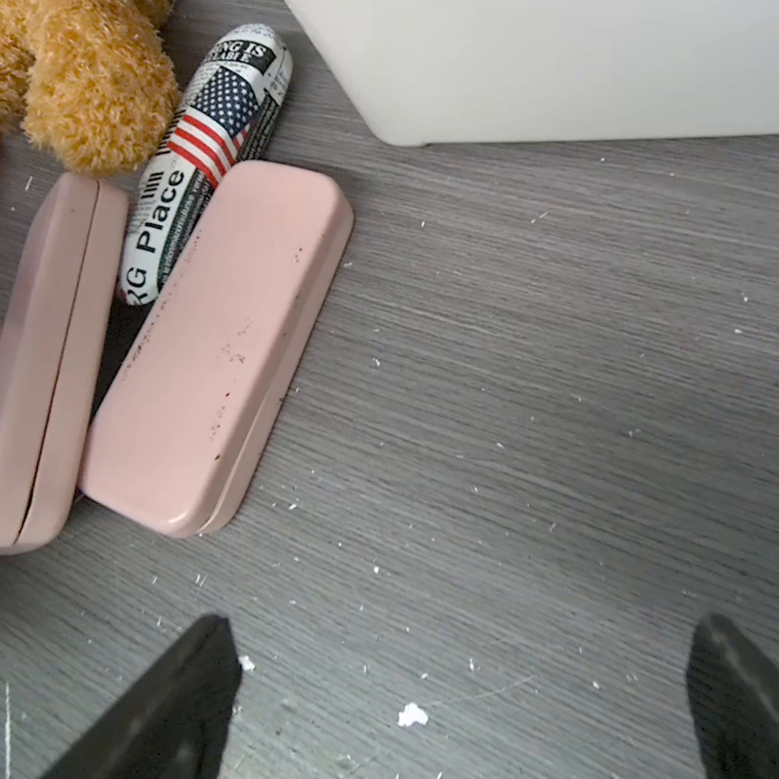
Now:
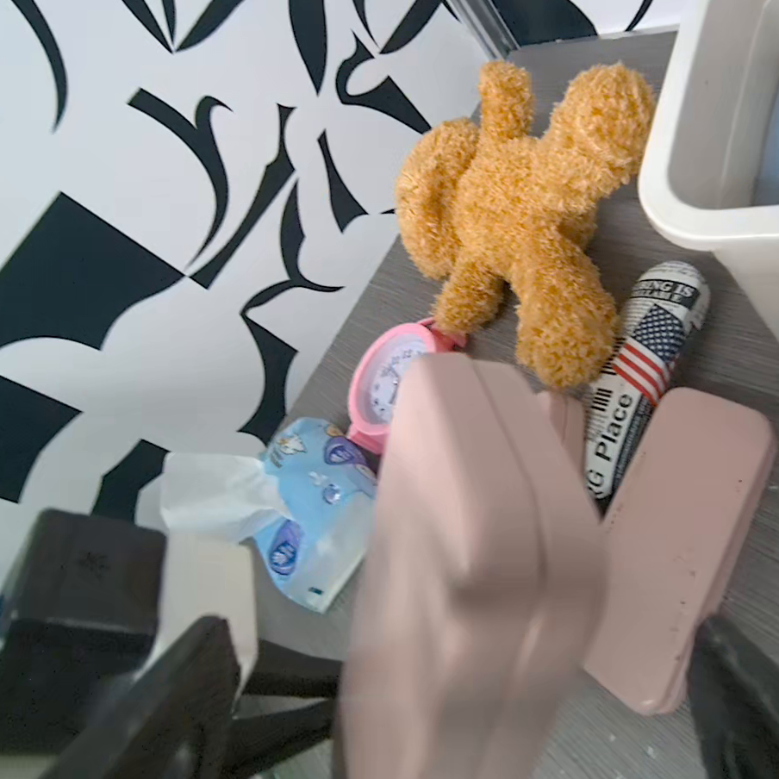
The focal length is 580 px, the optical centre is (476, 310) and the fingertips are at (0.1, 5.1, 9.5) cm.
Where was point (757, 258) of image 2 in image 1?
out of view
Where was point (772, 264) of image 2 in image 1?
out of view
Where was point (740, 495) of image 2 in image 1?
[300, 265]
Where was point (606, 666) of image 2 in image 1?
[126, 490]
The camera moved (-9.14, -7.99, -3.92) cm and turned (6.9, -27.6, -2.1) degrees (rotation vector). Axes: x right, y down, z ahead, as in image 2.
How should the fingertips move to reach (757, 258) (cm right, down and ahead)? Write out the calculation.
In image 1: out of view, so can't triangulate
Depth ~ 23.4 cm
Right of the camera = (x - centre x) * depth / focal length = (757 - 476) * 23.4 / 580 = 11.3 cm
Down from the camera = (y - centre y) * depth / focal length = (258 - 310) * 23.4 / 580 = -2.1 cm
Offset = (right, down, depth) - fingertips = (11.3, -2.1, 23.4) - (0.1, 5.1, 9.5) = (11.2, -7.2, 13.9) cm
If I closed now, would that point be between the fingertips? no
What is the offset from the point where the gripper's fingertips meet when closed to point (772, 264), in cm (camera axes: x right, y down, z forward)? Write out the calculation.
In image 1: out of view, so can't triangulate
Depth ~ 23.7 cm
Right of the camera ~ 12.2 cm
Down from the camera ~ -1.7 cm
Offset = (right, down, depth) - fingertips = (12.2, -1.7, 23.7) - (0.1, 5.1, 9.5) = (12.1, -6.8, 14.2) cm
If I closed now, would that point be between the fingertips? no
